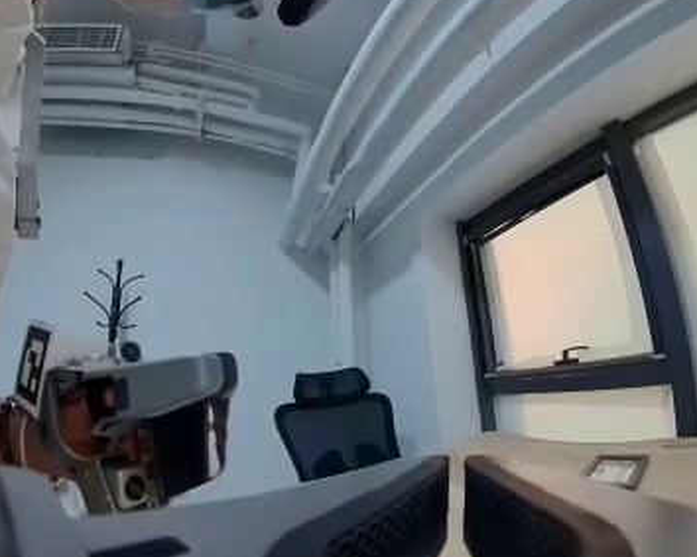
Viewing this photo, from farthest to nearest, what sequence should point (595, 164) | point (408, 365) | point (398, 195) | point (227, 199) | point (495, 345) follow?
1. point (227, 199)
2. point (398, 195)
3. point (408, 365)
4. point (495, 345)
5. point (595, 164)

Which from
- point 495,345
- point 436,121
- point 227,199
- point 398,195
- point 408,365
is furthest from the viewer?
point 227,199

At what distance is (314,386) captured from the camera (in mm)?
1334

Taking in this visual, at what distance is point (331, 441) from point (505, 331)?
95.7 centimetres

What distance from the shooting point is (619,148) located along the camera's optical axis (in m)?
0.720

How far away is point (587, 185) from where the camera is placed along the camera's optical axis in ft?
2.988

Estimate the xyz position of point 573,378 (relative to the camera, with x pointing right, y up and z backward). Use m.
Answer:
(0.842, -0.383, -0.865)

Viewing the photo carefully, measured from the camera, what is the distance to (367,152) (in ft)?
4.516

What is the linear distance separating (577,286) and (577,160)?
0.526 metres

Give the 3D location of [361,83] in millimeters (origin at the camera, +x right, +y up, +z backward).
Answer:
(8, 708, -1020)

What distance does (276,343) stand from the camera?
2.162 meters

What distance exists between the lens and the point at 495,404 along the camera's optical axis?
1276mm

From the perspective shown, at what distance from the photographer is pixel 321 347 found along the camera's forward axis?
7.380ft

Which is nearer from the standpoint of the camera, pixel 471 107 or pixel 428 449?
pixel 471 107

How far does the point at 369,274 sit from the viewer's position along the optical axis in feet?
6.954

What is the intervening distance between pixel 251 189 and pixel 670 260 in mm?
2674

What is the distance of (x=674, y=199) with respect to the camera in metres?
0.587

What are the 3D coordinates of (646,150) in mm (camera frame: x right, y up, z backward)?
(1008, 517, -676)

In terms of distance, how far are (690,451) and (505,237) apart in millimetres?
1228

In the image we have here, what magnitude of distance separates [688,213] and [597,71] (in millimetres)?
554

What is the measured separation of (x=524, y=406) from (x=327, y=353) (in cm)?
148.3

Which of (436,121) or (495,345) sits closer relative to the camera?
(436,121)
